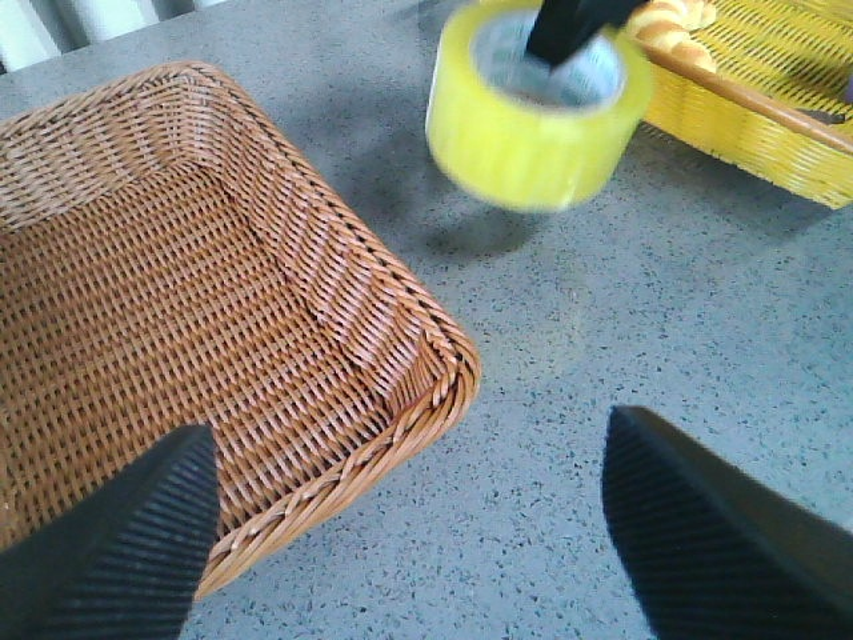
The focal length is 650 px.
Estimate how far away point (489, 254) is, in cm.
41.0
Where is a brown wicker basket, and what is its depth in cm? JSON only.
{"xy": [191, 280], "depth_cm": 39.4}
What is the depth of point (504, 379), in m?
0.351
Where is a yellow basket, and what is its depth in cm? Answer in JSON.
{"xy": [783, 52], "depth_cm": 49.9}
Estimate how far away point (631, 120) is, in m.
0.293
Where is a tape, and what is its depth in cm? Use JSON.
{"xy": [531, 139], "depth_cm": 28.3}
